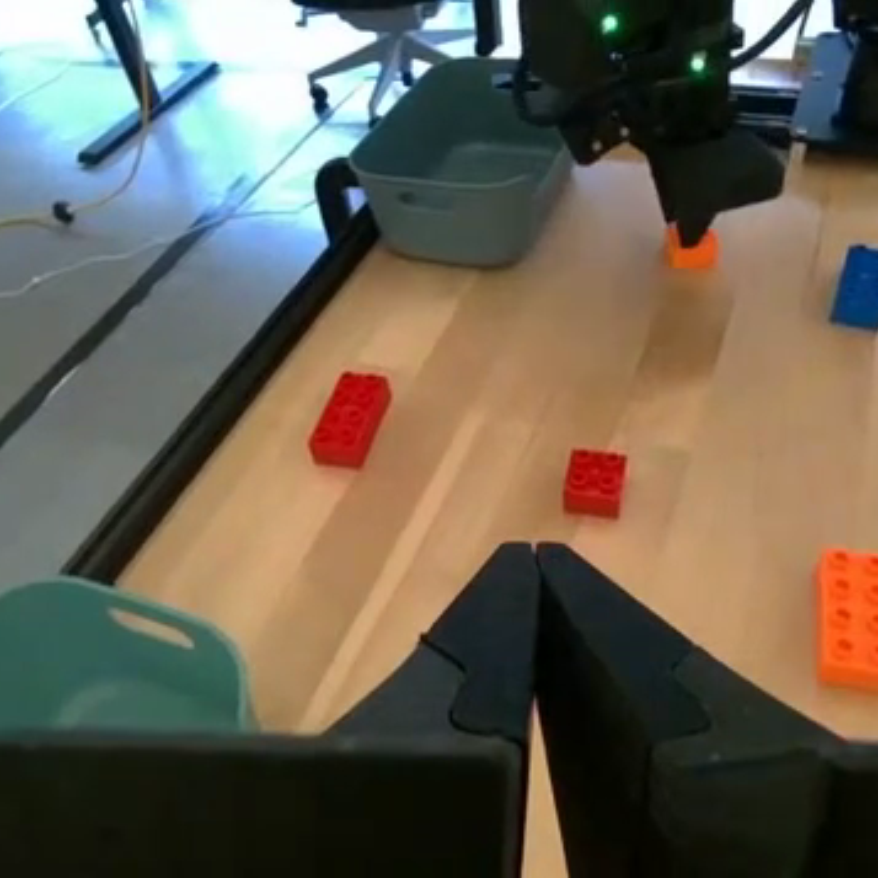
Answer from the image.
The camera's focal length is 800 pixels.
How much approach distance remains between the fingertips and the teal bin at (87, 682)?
9.6 inches
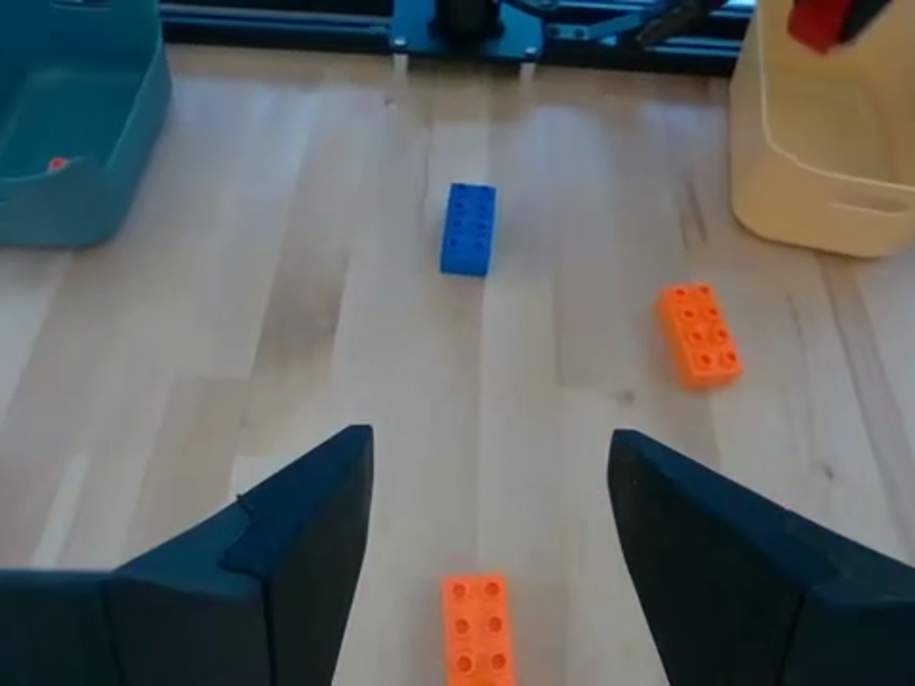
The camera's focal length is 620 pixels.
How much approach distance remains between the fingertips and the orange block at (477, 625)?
5.5 inches
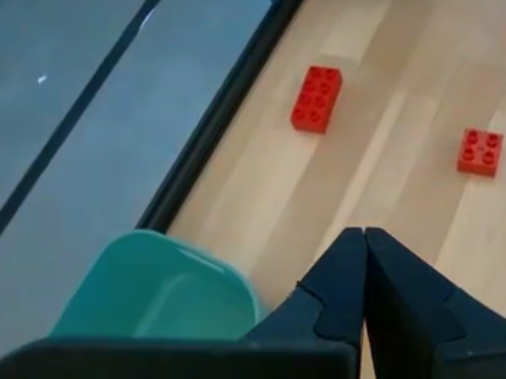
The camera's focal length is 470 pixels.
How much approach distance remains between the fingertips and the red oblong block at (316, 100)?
13.8 inches
